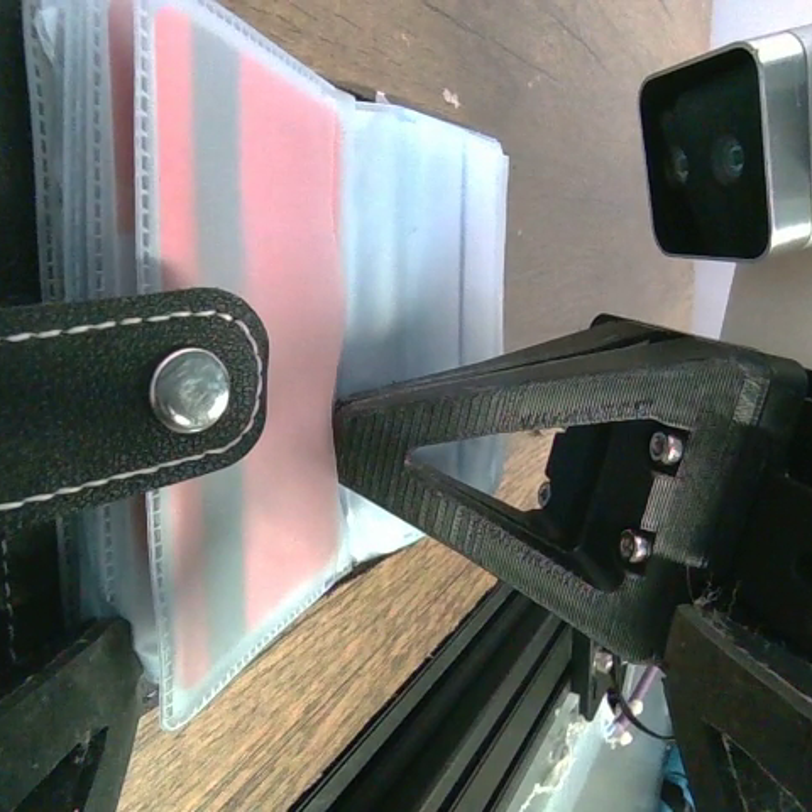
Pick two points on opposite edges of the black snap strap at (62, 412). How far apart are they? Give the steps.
Actual span ≈ 2.1 cm
Endpoints: (51, 306), (72, 508)
Span in the image = √((72 − 51)² + (508 − 306)²) = 203 px
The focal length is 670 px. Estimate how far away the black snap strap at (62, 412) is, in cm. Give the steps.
Distance from the camera = focal length × actual span ÷ span in the image = 670 × 2.1 ÷ 203 = 6.9 cm
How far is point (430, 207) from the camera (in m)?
0.149
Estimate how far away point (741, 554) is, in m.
0.128
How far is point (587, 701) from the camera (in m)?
0.332
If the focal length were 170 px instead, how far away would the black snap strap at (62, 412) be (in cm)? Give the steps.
Distance from the camera = focal length × actual span ÷ span in the image = 170 × 2.1 ÷ 203 = 1.8 cm
